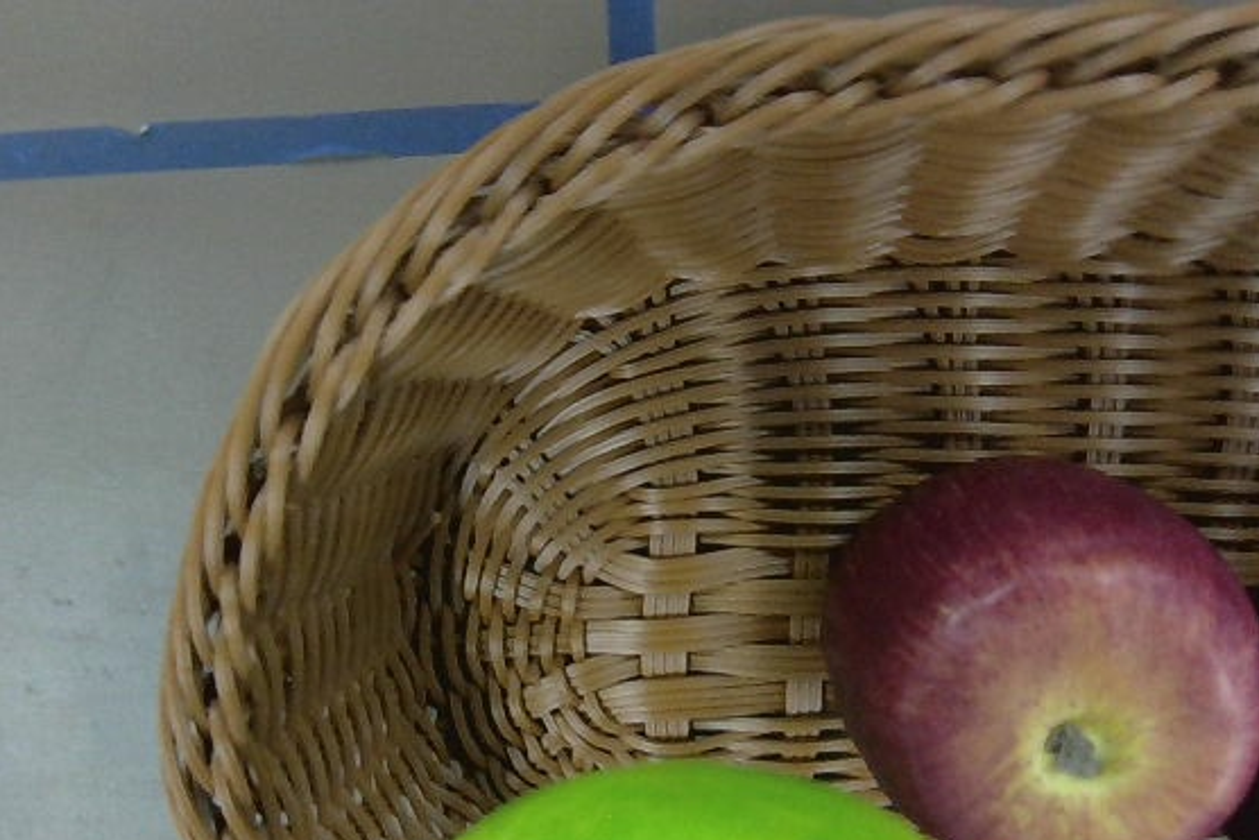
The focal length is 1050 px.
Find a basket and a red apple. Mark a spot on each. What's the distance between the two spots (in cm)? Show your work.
Basket: at (558, 447), depth ≈ 23.4 cm
Red apple: at (1045, 646), depth ≈ 17.5 cm
Difference across the image ≈ 9.1 cm
Depth difference = 23.4 - 17.5 = 5.9 cm
Total distance = √(difference across the image² + depth difference²) = √(9.1² + 5.9²) = 10.8 cm
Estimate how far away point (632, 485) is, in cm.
23.5
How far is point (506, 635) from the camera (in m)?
0.246
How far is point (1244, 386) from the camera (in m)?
0.231
